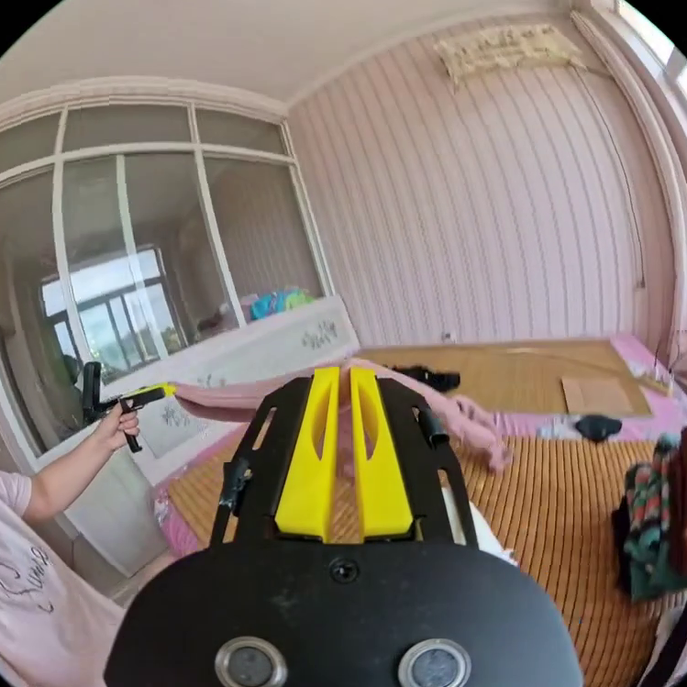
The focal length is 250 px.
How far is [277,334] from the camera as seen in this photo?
175.2cm

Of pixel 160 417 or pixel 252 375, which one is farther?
pixel 252 375

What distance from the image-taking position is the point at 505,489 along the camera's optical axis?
554 millimetres

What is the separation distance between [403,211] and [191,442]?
80.50 inches

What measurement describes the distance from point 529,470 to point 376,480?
815 mm

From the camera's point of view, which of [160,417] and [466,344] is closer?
[160,417]

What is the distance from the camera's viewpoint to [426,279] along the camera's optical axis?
5.975ft

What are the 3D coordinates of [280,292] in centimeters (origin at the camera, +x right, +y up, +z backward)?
(-55.0, 45.1, -217.0)

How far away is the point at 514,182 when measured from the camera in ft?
3.975

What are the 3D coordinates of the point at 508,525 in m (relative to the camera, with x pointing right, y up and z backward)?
(0.412, -0.439, -0.448)

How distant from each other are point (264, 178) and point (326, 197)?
1.967 feet

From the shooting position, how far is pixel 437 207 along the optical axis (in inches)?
62.06

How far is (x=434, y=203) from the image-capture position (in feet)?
5.182

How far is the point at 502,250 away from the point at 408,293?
2.520ft

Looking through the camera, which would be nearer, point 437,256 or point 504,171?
point 504,171

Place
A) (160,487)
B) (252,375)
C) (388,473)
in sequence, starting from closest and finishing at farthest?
(388,473)
(160,487)
(252,375)

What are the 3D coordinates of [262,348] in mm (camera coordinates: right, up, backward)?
(-534, -25, -1639)

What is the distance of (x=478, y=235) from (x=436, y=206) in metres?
0.351

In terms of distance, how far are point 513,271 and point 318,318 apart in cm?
148.5

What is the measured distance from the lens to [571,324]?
1269 millimetres

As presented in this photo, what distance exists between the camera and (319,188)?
2.060m

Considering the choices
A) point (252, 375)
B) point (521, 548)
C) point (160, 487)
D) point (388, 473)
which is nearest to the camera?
point (388, 473)

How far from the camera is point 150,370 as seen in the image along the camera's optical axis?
43.40 inches
